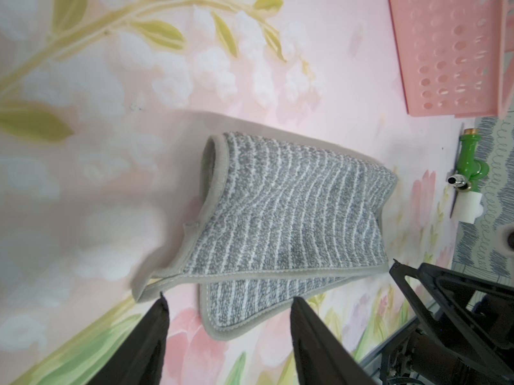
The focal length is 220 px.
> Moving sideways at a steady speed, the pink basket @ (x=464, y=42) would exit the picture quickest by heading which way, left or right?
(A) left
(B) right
(B)
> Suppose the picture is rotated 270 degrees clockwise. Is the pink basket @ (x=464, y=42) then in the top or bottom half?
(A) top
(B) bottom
(A)
